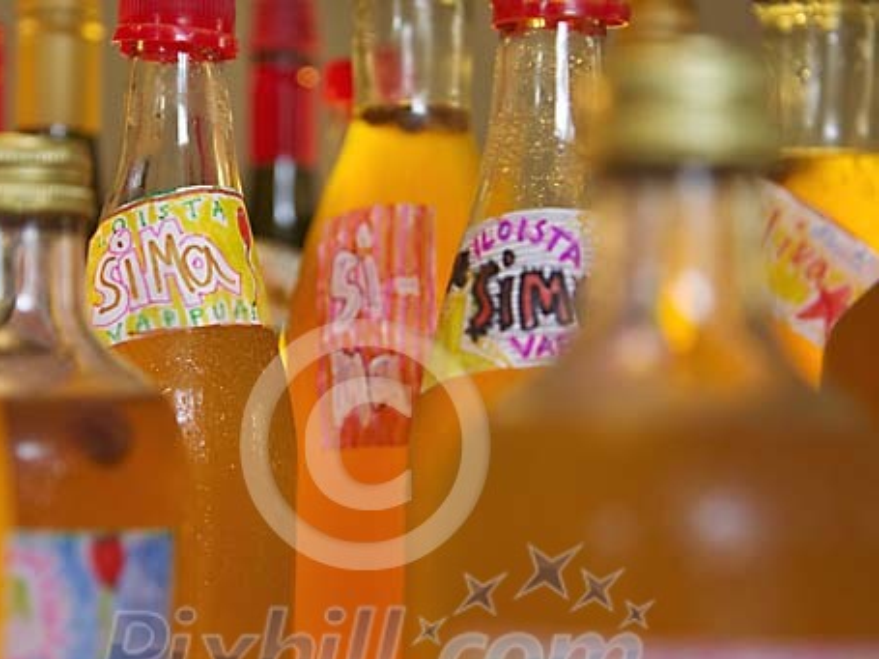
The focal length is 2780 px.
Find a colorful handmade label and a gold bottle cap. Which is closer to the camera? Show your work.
Colorful handmade label: at (375, 321), depth ≈ 69.8 cm
Gold bottle cap: at (684, 105), depth ≈ 50.2 cm
Comparison: 50.2 < 69.8
Answer: gold bottle cap
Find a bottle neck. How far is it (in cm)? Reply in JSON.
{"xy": [680, 290], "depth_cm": 52.1}
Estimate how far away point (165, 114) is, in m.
0.647
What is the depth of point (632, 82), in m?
0.503
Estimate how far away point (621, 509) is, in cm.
51.1
